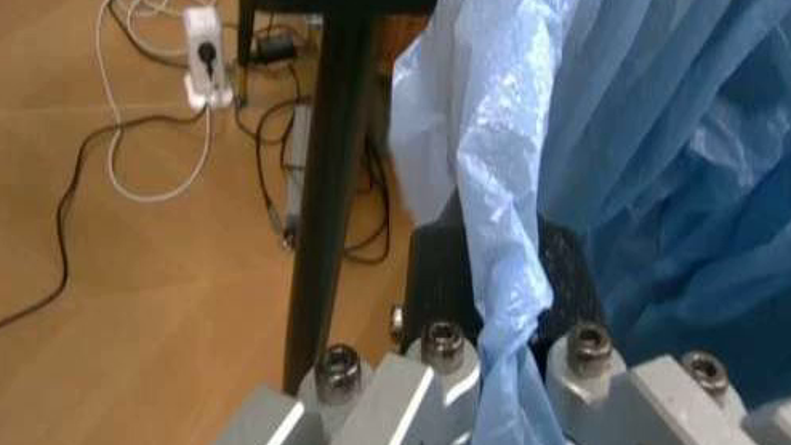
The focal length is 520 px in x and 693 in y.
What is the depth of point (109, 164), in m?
1.051
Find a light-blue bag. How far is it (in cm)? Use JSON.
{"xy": [687, 53], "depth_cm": 15.8}
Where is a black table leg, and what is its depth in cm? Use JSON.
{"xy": [338, 114], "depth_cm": 39.0}
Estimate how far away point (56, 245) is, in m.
0.938
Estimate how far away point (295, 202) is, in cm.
106.3
